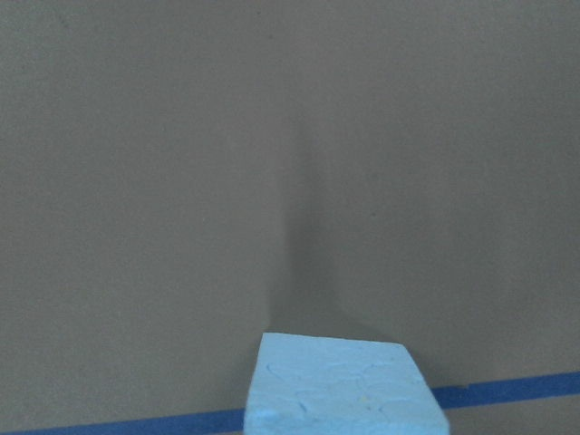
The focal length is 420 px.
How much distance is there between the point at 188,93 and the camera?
167 millimetres

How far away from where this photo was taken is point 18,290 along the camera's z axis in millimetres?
177

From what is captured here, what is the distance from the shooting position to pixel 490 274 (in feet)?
0.564

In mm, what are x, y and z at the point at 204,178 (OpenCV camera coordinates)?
(-35, -16, 171)

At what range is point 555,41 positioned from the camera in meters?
0.163

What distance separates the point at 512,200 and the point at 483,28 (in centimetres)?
6.8

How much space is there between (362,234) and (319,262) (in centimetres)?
2.1

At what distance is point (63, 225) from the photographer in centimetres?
17.4

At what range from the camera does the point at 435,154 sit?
6.61 inches

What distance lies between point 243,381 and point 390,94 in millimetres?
132

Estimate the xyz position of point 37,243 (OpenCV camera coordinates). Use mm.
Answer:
(-105, 10, 175)

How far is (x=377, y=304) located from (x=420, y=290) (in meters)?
0.019

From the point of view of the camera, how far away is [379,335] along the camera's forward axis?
0.175 metres

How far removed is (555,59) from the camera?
16.3 centimetres

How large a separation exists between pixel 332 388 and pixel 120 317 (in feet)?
0.315

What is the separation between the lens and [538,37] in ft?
0.534

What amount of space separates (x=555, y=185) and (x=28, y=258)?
218 millimetres

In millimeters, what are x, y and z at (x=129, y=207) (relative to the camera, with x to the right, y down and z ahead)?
(-66, -5, 172)
